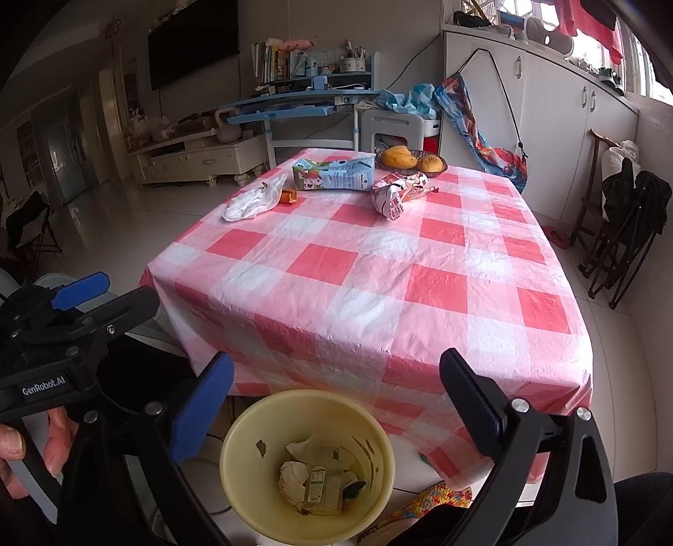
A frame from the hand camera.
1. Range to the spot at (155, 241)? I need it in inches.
46.1 in
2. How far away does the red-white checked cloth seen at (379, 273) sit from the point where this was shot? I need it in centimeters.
24.0 cm
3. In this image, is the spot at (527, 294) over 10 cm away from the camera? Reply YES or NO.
YES
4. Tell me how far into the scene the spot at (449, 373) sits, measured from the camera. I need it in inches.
3.9 in
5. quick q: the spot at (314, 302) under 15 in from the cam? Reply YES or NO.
YES
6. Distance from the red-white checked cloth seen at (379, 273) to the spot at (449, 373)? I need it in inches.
5.9 in
